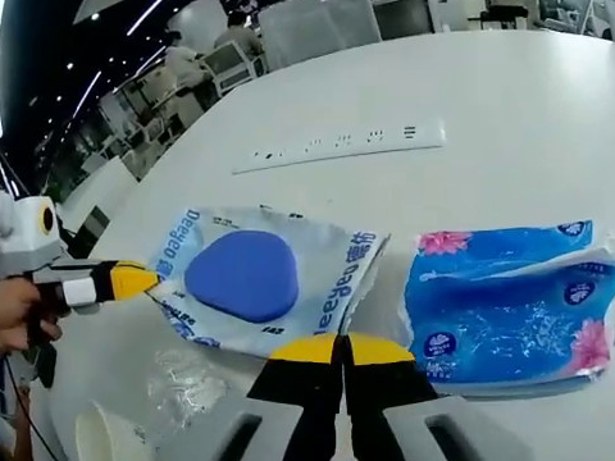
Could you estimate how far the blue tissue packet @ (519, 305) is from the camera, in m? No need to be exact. Approximately 0.11 m.
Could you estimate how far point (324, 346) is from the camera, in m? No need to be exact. Approximately 0.11 m.
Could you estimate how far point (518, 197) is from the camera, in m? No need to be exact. Approximately 0.18 m.
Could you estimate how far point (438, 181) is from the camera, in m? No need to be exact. Approximately 0.23 m.
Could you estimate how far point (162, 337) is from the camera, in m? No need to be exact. Approximately 0.25 m.
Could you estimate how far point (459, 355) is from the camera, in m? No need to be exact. Approximately 0.12 m.
